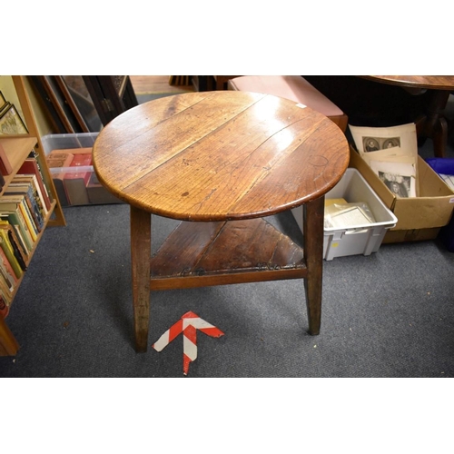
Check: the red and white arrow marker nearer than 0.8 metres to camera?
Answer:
No.
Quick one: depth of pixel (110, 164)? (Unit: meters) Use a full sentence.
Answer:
In this image, the depth of pixel (110, 164) is roughly 1.29 metres.
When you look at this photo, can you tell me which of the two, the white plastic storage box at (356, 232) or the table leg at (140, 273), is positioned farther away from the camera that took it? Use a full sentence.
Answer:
Looking at the white plastic storage box at (356, 232) and the table leg at (140, 273), the one further back is the white plastic storage box.
